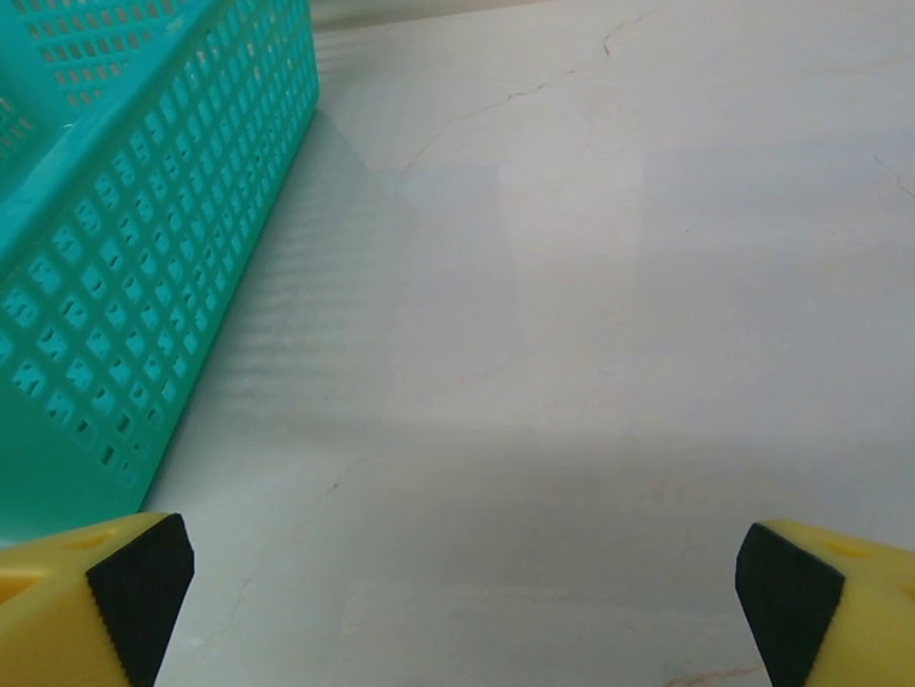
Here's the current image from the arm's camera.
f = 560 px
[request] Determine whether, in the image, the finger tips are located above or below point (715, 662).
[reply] above
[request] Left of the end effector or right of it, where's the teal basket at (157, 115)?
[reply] left
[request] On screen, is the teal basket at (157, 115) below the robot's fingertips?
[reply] no
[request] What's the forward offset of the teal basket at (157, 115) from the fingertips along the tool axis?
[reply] 11.0 cm
